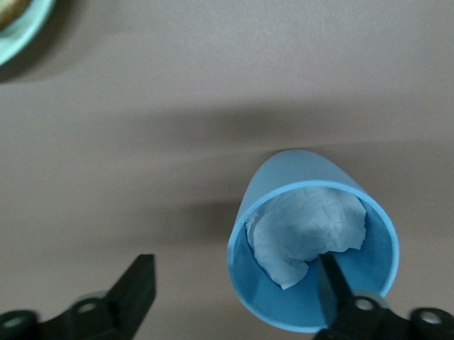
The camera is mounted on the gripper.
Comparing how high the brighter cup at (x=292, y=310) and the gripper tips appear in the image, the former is lower.
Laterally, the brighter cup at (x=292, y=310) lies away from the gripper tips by 1.1 in to the right.
